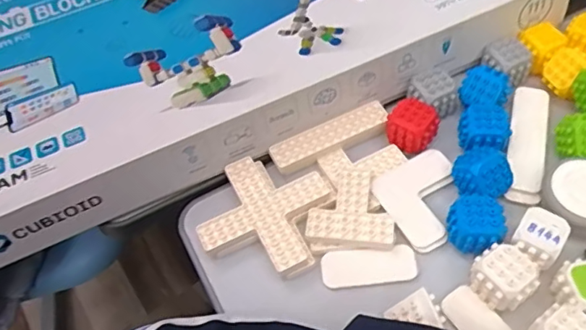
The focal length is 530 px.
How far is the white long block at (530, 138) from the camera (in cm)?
42.5
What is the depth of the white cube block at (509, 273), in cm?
35.0
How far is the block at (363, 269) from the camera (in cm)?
37.8
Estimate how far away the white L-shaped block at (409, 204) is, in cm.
40.2
